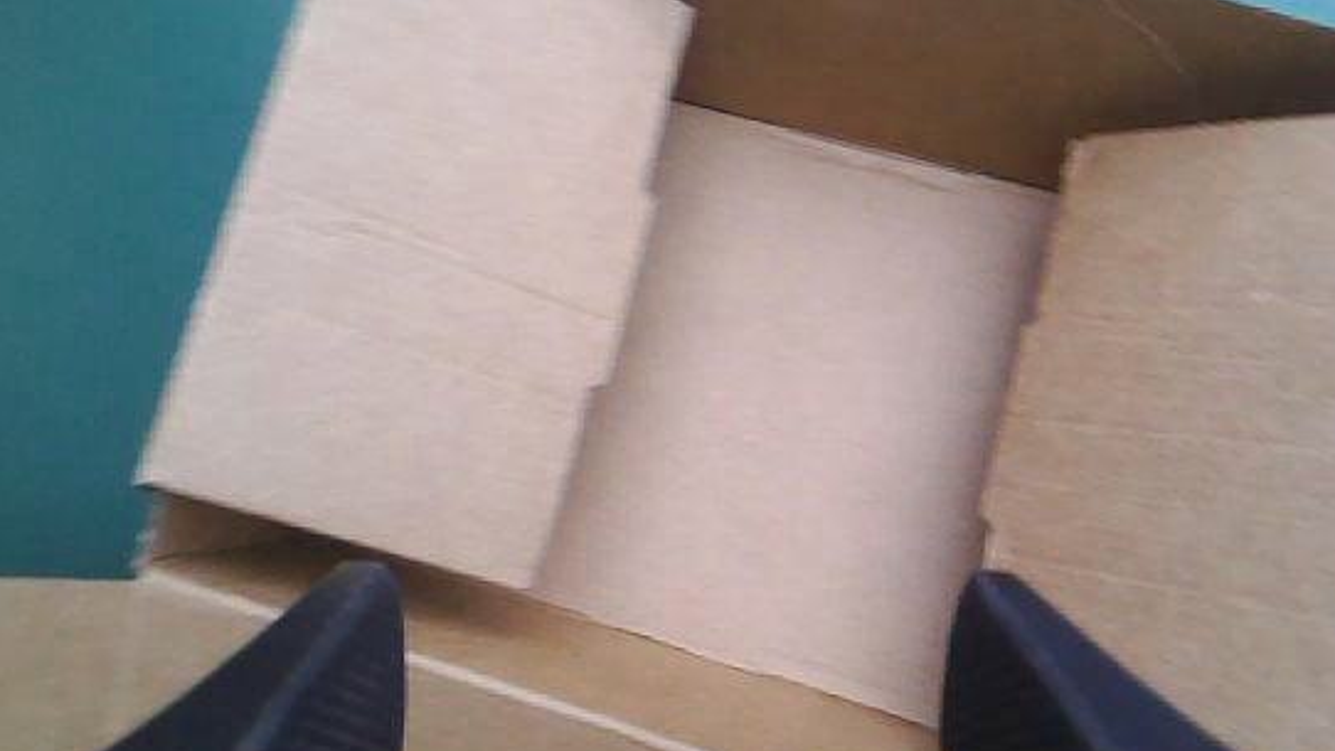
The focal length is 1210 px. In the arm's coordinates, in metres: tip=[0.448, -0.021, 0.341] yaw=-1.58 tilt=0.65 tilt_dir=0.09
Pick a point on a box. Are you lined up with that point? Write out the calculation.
Box: at (513, 365)
Going straight down, the gripper lands at: (720, 682)
Error right in the picture ~ -0.055 m
Error up in the picture ~ 0.078 m
Picture right, in the arm's axes = (cos(yaw), sin(yaw)) = (cos(-1.58), sin(-1.58)) = (-0.009, -1.000)
Picture up, in the arm's axes = (-sin(yaw), cos(yaw)) = (1.000, -0.009)
Move = error right * picture right + error up * picture up = -0.055 * (-0.009, -1.000) + 0.078 * (1.000, -0.009) = (0.078, 0.054) m
Target = tip + move = (0.448, -0.021) + (0.078, 0.054) = (0.526, 0.033) m
Length of the move = sqrt(0.078**2 + 0.054**2) = 0.095 m
Lined up (within 0.02 m)? 0.095 >= 0.02, so no
